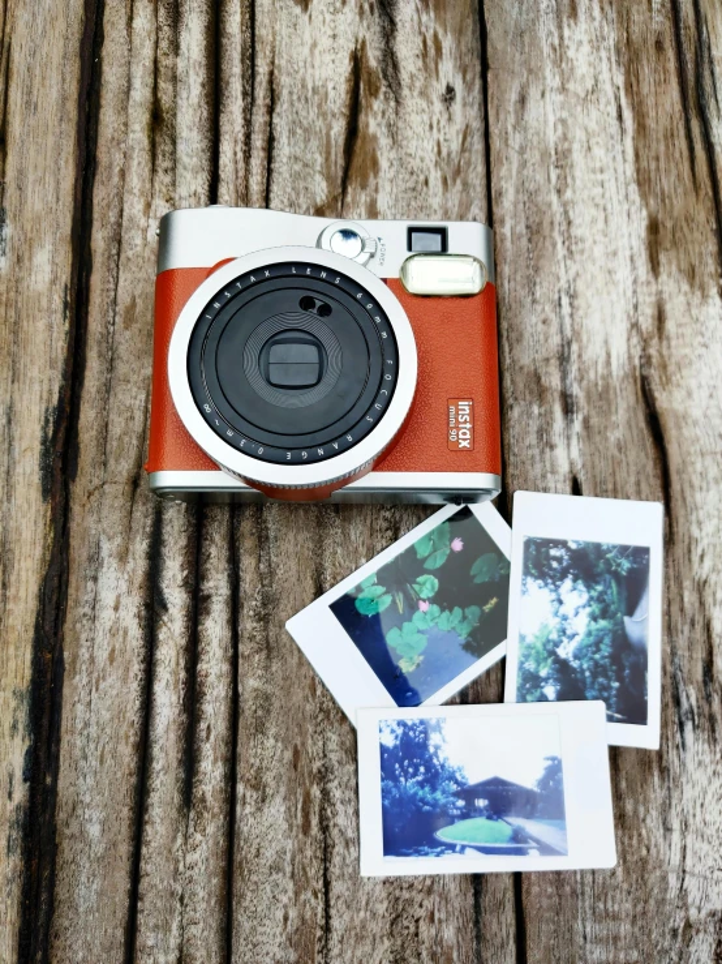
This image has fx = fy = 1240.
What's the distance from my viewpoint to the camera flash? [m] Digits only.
0.401
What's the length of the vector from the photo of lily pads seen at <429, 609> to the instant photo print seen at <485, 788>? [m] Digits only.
0.063
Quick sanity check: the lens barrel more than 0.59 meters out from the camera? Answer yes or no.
No
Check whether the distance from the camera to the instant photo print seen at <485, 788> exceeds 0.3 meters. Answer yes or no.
Yes
